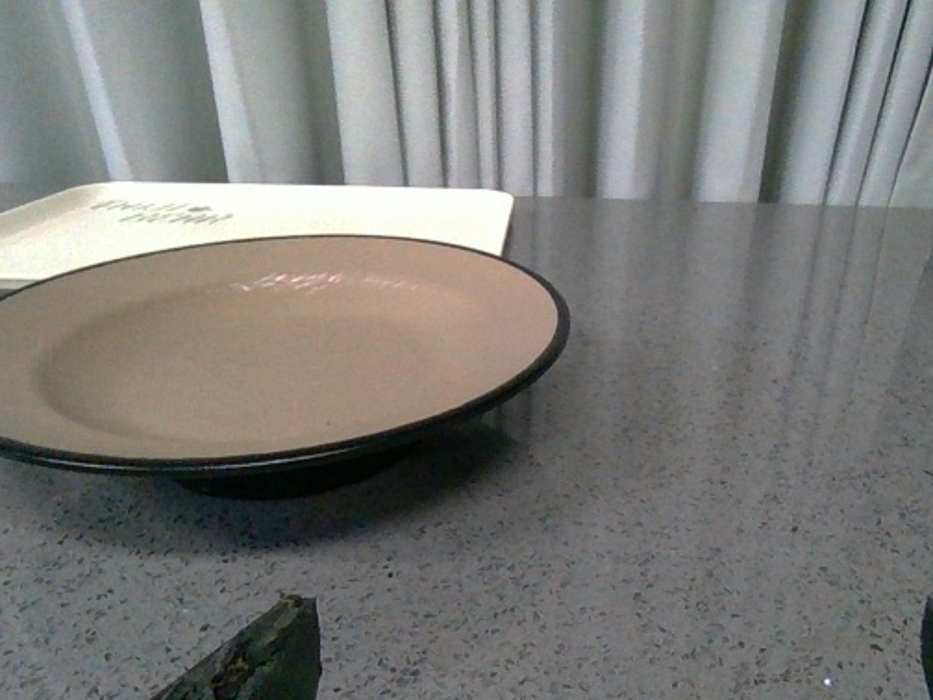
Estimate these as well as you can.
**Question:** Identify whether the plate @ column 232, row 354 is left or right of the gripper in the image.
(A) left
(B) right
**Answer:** A

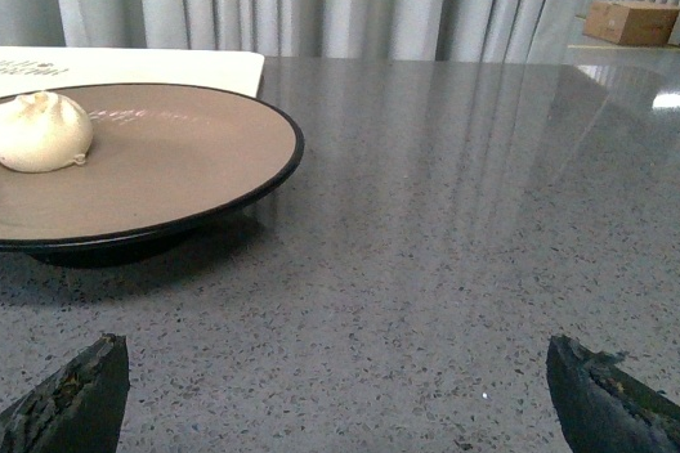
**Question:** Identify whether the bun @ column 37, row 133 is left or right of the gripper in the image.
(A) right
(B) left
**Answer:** B

